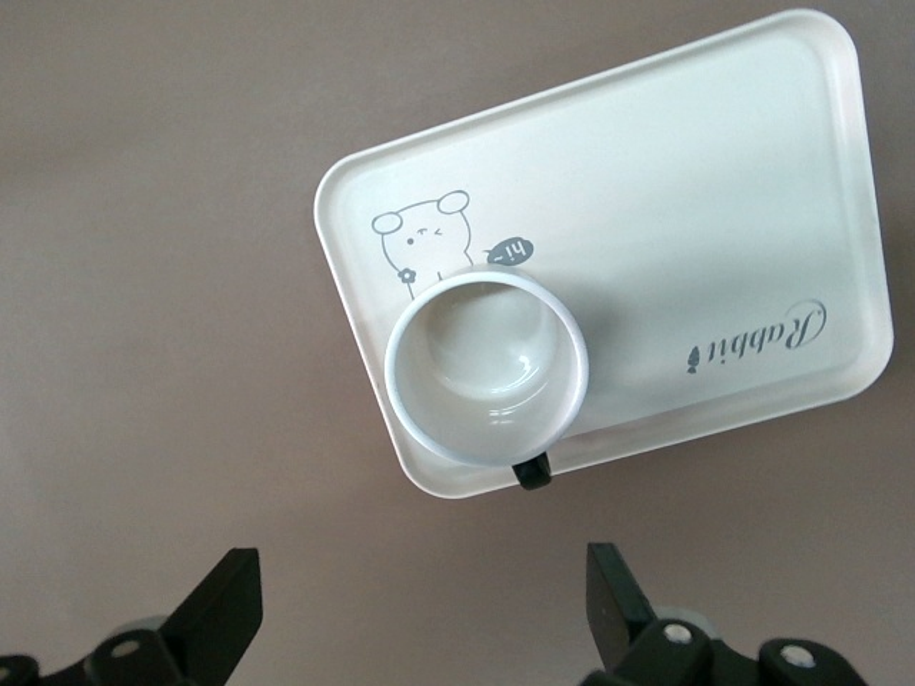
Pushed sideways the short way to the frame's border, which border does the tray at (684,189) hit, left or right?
right

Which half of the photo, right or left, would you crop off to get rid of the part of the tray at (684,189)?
right

